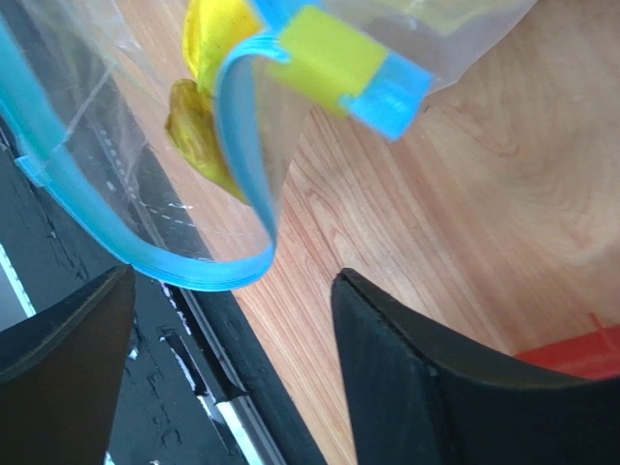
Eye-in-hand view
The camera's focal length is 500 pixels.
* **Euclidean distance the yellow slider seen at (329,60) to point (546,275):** 21 cm
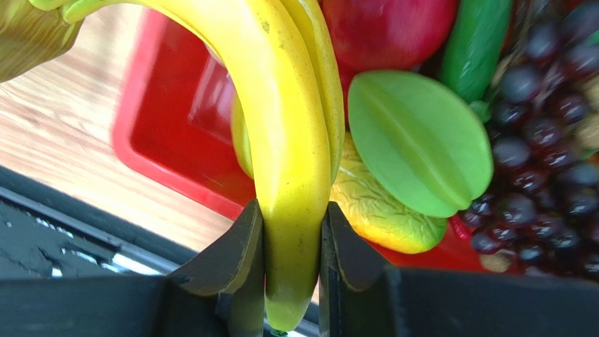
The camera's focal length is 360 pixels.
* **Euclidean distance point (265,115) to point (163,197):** 25 cm
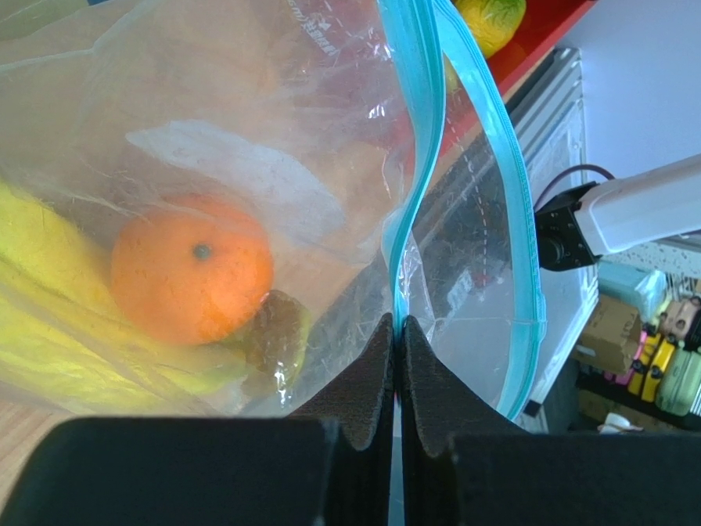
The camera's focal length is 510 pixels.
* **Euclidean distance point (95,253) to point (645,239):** 41 cm
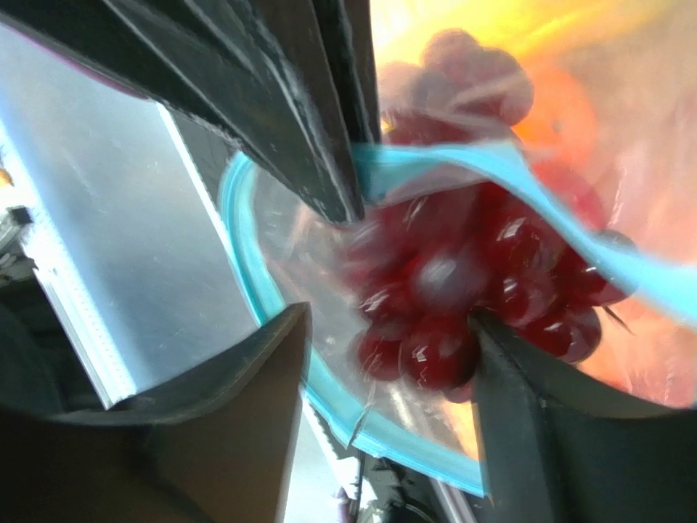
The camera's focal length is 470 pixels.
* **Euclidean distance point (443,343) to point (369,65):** 8 cm
